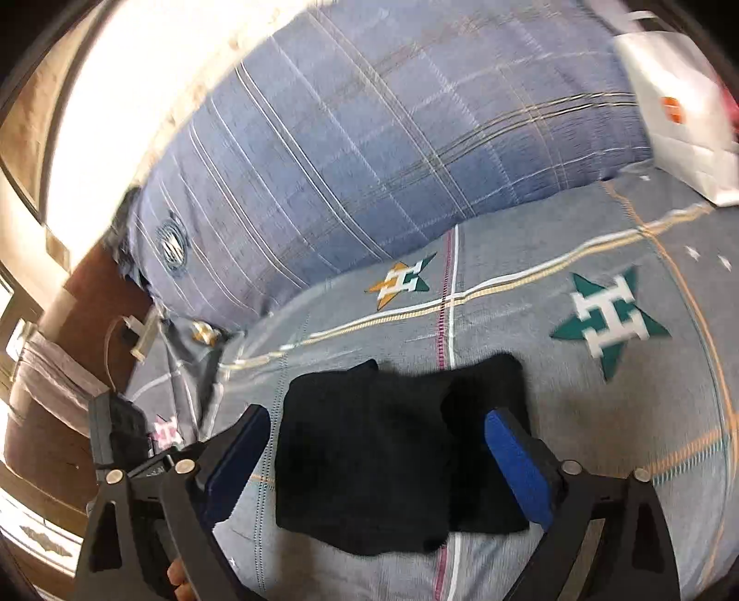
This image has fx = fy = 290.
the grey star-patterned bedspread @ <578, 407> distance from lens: 15.7cm.
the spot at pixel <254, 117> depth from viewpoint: 33.8cm.
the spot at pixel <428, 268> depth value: 35.2cm.
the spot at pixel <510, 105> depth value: 25.1cm.
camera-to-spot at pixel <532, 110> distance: 24.5cm.
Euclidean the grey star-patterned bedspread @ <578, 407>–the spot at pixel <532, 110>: 35.0cm.
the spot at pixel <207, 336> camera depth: 61.1cm.
